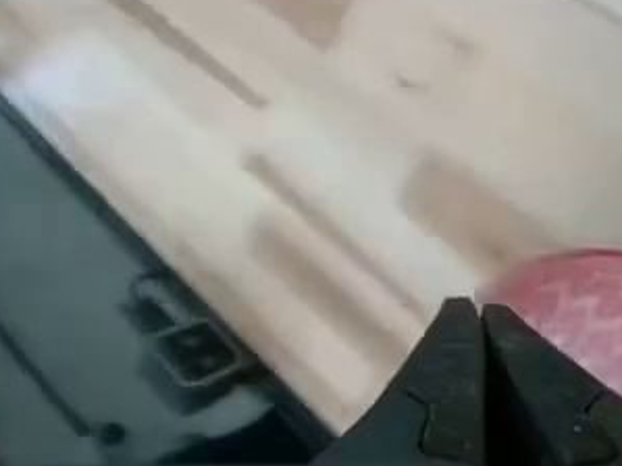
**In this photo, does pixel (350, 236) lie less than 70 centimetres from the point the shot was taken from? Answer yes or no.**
Yes

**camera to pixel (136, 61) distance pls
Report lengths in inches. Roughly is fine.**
Measured from the camera, pixel (136, 61) is 17 inches away.

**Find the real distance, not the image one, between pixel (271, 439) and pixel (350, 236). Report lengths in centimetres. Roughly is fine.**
The vector from pixel (271, 439) to pixel (350, 236) has a length of 14 centimetres.

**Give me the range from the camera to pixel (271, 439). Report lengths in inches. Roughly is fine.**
Pixel (271, 439) sits 16 inches from the camera.

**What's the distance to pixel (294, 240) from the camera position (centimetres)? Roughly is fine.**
From where the picture was taken, pixel (294, 240) is about 39 centimetres away.

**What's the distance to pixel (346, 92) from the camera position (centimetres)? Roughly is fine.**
In camera coordinates, pixel (346, 92) has a depth of 33 centimetres.

